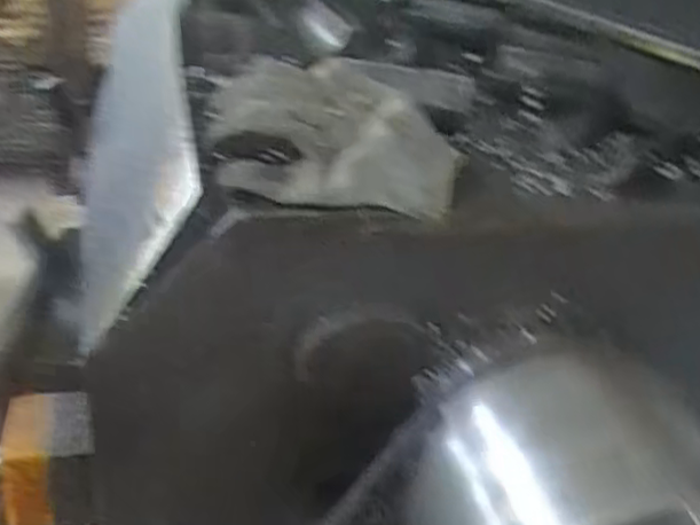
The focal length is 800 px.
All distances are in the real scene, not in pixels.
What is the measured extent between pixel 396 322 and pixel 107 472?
0.253 meters

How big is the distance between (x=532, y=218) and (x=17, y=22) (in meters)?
2.514

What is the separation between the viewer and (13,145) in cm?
240.0

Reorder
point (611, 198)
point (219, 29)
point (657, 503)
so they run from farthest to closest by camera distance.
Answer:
point (219, 29) > point (611, 198) > point (657, 503)

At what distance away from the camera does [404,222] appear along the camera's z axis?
1.587 feet

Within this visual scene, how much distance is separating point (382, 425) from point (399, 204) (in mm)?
182

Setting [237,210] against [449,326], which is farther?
[449,326]

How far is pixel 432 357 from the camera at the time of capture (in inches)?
21.32

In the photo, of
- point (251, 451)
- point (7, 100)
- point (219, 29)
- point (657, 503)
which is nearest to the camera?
point (657, 503)

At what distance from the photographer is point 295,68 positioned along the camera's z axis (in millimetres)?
523

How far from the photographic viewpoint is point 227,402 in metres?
0.567

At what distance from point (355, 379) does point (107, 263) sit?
0.598 ft

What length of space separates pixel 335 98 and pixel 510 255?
14.9cm

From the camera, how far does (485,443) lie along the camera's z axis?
0.451 meters

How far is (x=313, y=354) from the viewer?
537mm

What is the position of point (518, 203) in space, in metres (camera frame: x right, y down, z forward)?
(0.109, -0.038, 0.520)

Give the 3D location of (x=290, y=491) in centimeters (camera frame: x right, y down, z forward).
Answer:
(-4.4, 17.0, 59.8)

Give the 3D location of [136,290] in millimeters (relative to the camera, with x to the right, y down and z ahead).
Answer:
(-131, 17, 495)

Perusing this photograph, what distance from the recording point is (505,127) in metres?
0.583

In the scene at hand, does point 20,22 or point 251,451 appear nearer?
point 251,451

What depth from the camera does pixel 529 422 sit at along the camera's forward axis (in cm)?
45.5

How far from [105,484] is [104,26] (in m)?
2.307
